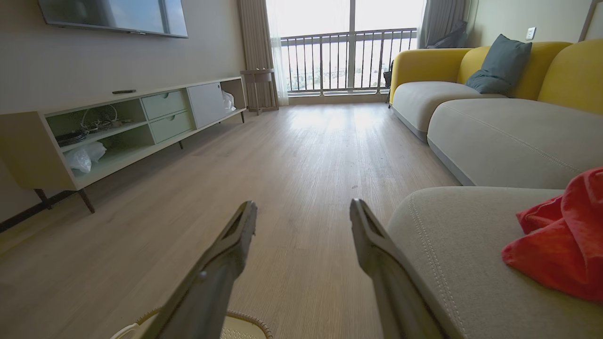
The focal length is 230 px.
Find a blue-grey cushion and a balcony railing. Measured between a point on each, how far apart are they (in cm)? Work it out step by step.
Blue-grey cushion: pixel (495, 79), depth ≈ 140.4 cm
Balcony railing: pixel (319, 54), depth ≈ 339.9 cm
Difference across the image ≈ 145.0 cm
Depth difference = 339.9 - 140.4 = 199.5 cm
Straight-line distance = √(difference across the image² + depth difference²) = √(145.0² + 199.5²) = 246.6 cm
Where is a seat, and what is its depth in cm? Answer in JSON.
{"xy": [453, 226], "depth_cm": 36.4}
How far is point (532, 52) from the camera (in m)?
1.244
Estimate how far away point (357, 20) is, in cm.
312.0
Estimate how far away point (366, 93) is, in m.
3.287
